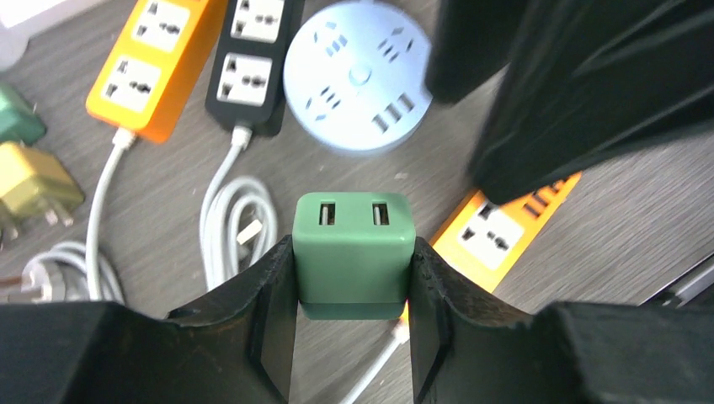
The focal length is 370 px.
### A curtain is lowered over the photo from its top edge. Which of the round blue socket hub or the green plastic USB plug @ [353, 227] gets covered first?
the round blue socket hub

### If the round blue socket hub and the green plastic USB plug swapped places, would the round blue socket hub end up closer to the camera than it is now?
yes

